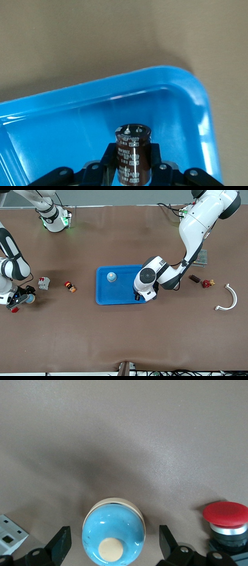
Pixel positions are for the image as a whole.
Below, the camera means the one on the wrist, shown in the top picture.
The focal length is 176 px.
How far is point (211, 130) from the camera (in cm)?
14.4
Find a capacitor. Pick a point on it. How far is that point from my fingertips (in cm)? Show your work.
Where the fingertips would meet: at (133, 159), depth ≈ 16.4 cm
Capacitor: at (132, 156), depth ≈ 13.3 cm
Forward = object depth - fingertip depth = 13.3 - 16.4 = -3.1 cm
Right of the fingertips ≈ 0.1 cm
Down from the fingertips ≈ -1.4 cm
Straight-line distance = √(forward² + right² + down²) = √((-3.1)² + 0.1² + (-1.4)²) = 3.4 cm
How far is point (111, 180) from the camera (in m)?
0.135
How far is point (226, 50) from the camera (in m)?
0.158
